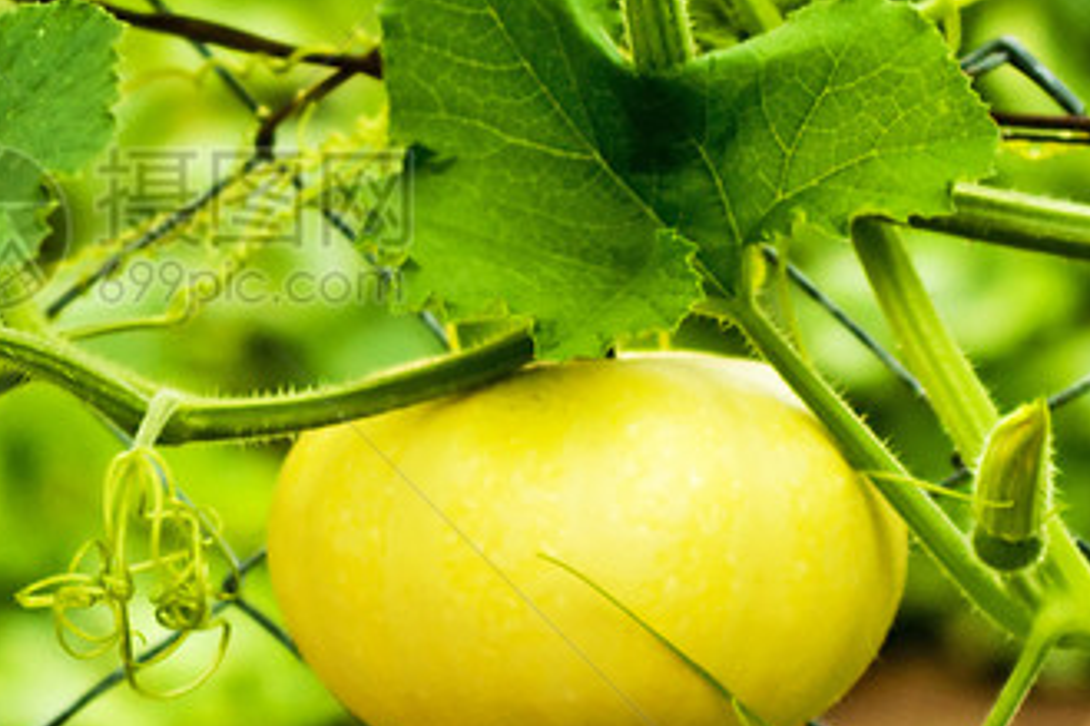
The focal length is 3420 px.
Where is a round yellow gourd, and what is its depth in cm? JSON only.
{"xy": [588, 561], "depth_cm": 81.3}
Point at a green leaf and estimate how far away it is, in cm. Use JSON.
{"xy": [624, 140], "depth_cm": 79.2}
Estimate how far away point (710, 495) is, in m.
0.82
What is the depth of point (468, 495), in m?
0.82
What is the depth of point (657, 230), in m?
0.79
